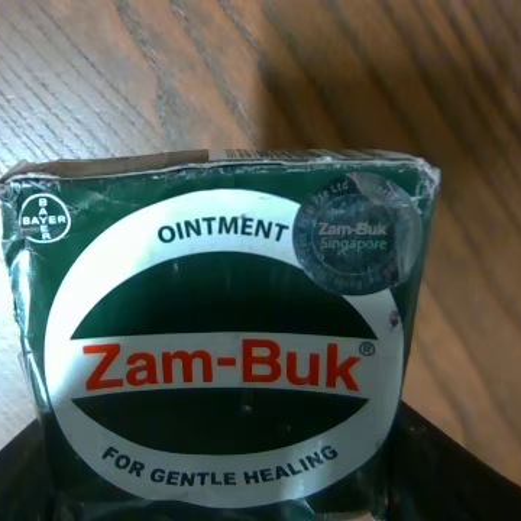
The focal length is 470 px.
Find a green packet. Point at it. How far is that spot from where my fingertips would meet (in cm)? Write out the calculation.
Where the fingertips would meet: at (206, 431), depth ≈ 9.5 cm
Green packet: at (216, 268), depth ≈ 6.5 cm
Ahead = object depth − fingertip depth = 6.5 − 9.5 = -3.0 cm
Right of the fingertips ≈ 0.1 cm
Down from the fingertips ≈ -3.3 cm
Distance = √(ahead² + right² + down²) = √((-3.0)² + 0.1² + (-3.3)²) = 4.5 cm
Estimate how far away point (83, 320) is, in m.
0.067
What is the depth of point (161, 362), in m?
0.068
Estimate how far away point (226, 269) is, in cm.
6.5
